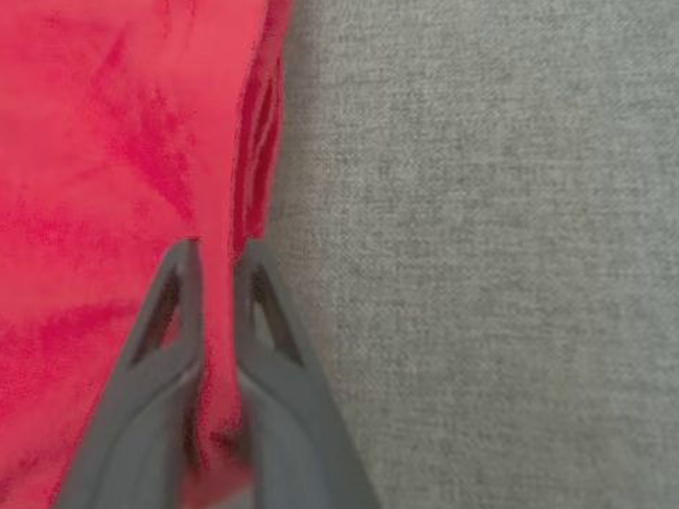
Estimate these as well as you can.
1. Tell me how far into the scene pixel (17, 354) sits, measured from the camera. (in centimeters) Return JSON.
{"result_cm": 12}
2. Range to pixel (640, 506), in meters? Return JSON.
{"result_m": 0.10}
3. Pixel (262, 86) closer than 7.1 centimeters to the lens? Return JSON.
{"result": false}
